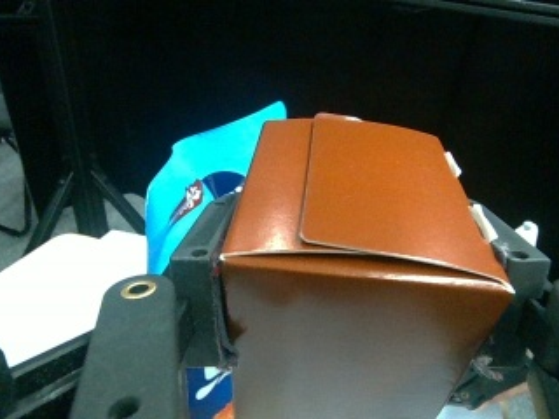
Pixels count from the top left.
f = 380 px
closer one? the brown carton seen at 362,262 / point 489,117 Answer: the brown carton seen at 362,262
the depth at point 371,290 (inches)? Answer: 3 inches
Is point 540,274 or point 400,177 the nearer one? Answer: point 540,274
Find the distance between point 28,266 and the camera. Answer in inches. Answer: 20 inches
Tell me the distance between the camera and point 27,30. Answer in inches. Answer: 44 inches
